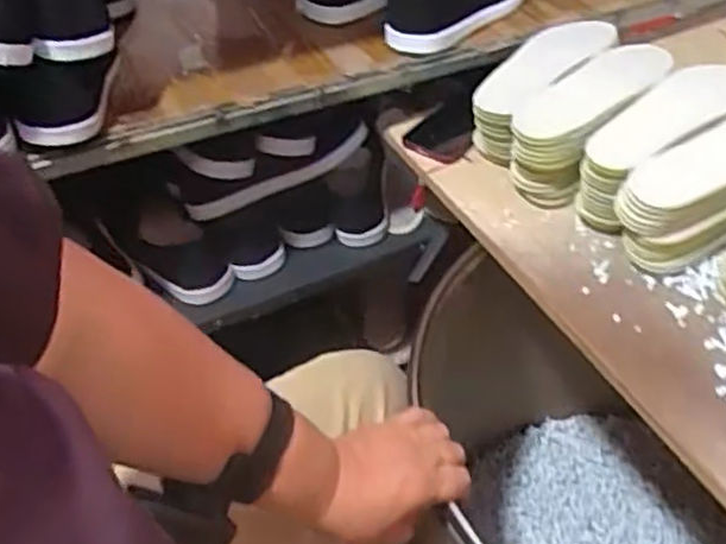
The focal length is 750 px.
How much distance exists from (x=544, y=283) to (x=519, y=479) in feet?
1.50

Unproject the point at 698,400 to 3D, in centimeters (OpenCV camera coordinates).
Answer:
(28.0, 10.9, 60.7)

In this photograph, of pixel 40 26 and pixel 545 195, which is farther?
pixel 545 195

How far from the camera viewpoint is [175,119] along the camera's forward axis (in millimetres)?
827

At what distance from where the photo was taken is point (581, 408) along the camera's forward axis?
112.2 centimetres

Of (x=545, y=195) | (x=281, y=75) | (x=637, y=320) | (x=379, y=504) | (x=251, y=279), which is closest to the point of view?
(x=379, y=504)

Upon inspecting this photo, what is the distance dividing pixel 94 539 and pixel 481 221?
0.60 m

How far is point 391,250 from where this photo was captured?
1.10 metres

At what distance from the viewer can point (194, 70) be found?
89.8cm

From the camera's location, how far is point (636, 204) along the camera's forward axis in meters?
0.66

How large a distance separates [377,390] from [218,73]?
41.2 cm

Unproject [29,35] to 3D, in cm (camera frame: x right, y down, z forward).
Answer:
(-29.6, -21.6, 71.4)

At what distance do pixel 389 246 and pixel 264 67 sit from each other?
333 mm

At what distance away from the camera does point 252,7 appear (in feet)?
3.48

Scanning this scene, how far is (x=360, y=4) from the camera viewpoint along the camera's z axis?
37.10 inches

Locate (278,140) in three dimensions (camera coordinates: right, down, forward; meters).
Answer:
(-0.104, -0.167, 0.963)

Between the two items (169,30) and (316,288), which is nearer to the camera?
(169,30)

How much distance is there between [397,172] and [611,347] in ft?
1.94

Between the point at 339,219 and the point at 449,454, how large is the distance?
0.53m

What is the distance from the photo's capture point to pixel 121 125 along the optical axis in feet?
2.65

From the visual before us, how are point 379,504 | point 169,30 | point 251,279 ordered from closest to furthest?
point 379,504 < point 169,30 < point 251,279

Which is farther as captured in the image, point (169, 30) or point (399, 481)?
point (169, 30)

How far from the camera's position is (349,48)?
92.9cm
